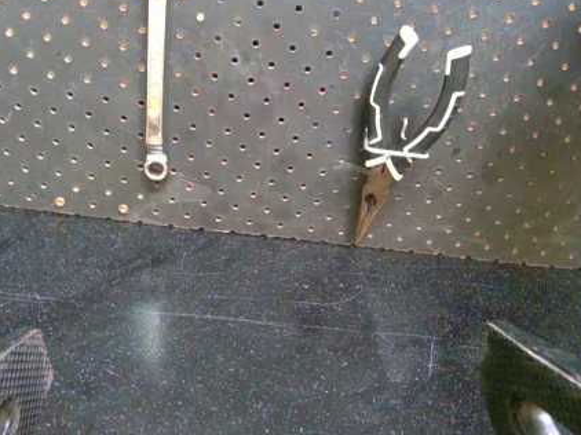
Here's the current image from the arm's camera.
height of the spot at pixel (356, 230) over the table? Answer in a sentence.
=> It's 1.8 cm up.
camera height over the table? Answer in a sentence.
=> It's 23.2 cm up.
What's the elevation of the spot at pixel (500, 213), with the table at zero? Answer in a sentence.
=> Its height is 4.9 cm.
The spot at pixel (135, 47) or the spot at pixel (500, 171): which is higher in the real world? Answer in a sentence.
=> The spot at pixel (135, 47) is higher.
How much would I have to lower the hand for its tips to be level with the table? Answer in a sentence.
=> The tips are 15.2 cm up.
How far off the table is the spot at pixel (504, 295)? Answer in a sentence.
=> It's 0.0 cm up.
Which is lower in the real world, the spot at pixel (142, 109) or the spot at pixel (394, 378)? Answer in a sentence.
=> It's the spot at pixel (394, 378).
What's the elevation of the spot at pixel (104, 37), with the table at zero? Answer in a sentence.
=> Its height is 14.8 cm.
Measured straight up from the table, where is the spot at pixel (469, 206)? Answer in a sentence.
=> Its height is 5.2 cm.
